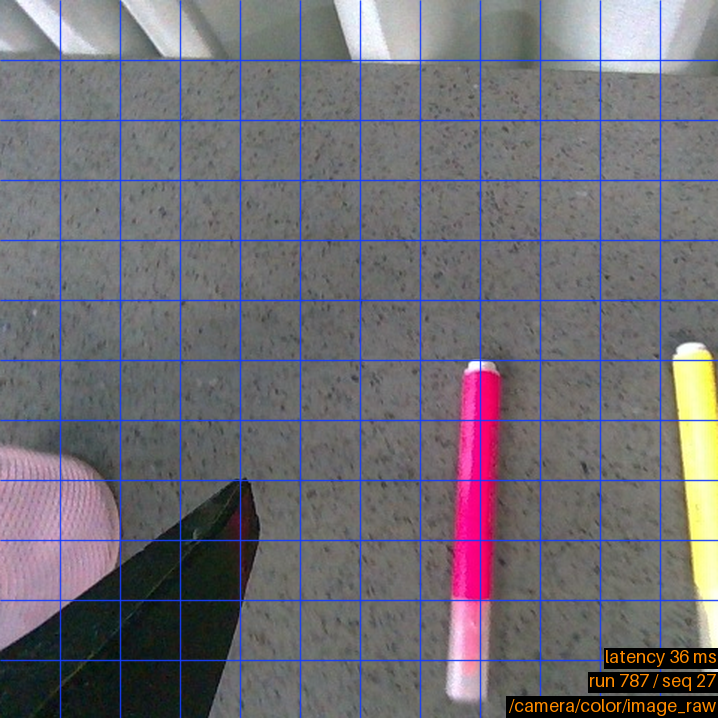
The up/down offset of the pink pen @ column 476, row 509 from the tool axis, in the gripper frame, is 3.8 inches down.
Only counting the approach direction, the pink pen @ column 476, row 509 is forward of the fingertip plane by 3.9 inches.
